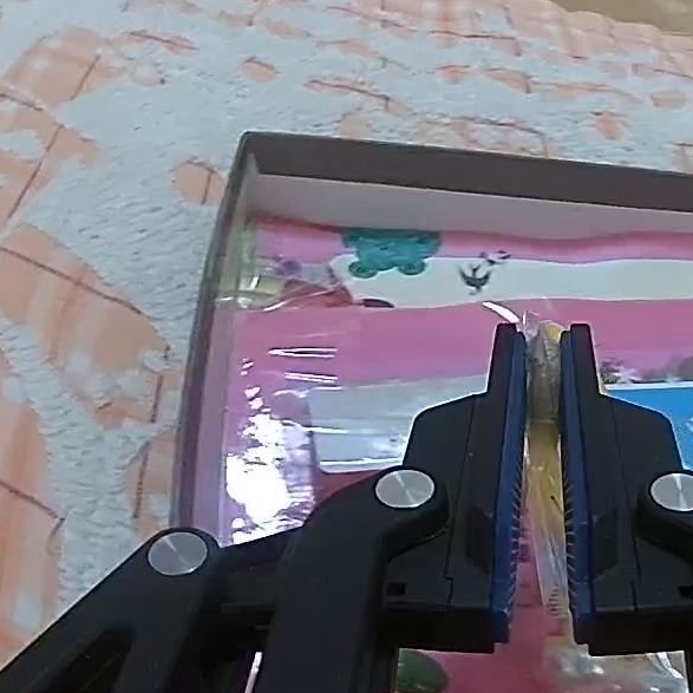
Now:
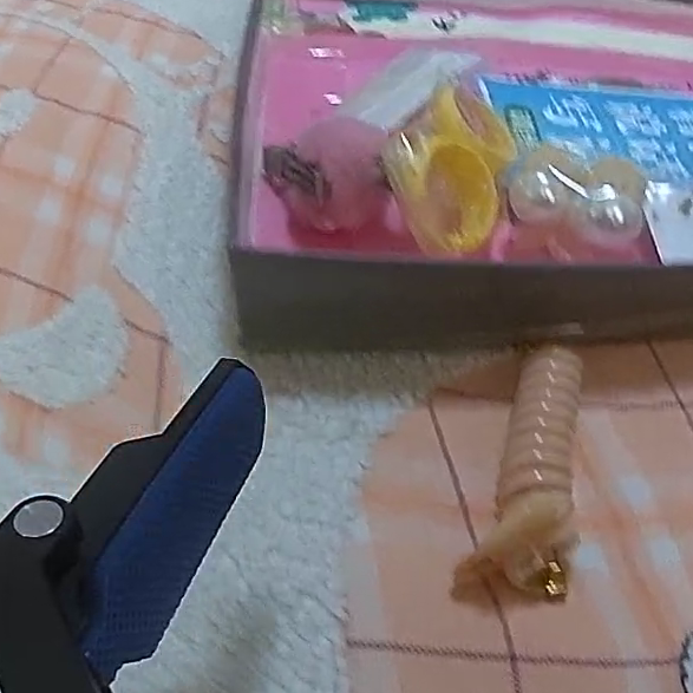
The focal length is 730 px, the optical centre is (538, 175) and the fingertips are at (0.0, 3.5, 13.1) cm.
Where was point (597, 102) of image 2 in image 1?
[677, 412]
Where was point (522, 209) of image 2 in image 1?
[558, 684]
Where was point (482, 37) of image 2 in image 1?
[525, 297]
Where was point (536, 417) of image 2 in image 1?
out of view
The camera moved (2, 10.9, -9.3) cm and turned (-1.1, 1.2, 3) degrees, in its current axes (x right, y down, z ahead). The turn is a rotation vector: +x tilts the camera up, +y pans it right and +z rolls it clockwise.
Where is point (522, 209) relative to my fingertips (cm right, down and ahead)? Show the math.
Match in image 1: (558, 684)
Lens distortion: too large to triangulate
Depth by eye ≈ 23.3 cm
Right of the camera = (x - centre x) · depth / focal length = (522 - 538) · 23.3 / 730 = -0.5 cm
Down from the camera = (y - centre y) · depth / focal length = (209 - 175) · 23.3 / 730 = 1.1 cm
Offset = (right, down, depth) - fingertips = (-0.5, 1.1, 23.3) - (0.0, 3.5, 13.1) = (-0.5, -2.4, 10.2) cm
Between the fingers? no
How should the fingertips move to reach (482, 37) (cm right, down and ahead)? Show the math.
Match in image 1: (525, 297)
Lens distortion: small
With the camera's turn undone = (525, 297) rotated by (1.1, -1.2, -3) degrees = (516, 284)
Parallax in y = 284 - 37 = 247 px
Pixels from centre = 284 - 175 = 109 px
Depth = (focal length · move down - pixels from centre · move ahead) / parallax = (730 · 10.9 - 109 · (-9.3)) / 247 = (7957 - (-1013.7)) / 247 = 8970.7 / 247 = 36.3 cm
Right of the camera = (x - centre x) · depth / focal length = (482 - 538) · 36.3 / 730 = -2.8 cm
Down from the camera = (y - centre y) · depth / focal length = (37 - 175) · 36.3 / 730 = -6.9 cm
Offset = (right, down, depth) - fingertips = (-2.8, -6.9, 36.3) - (0.0, 3.5, 13.1) = (-2.8, -10.4, 23.2) cm
Between the fingers? no
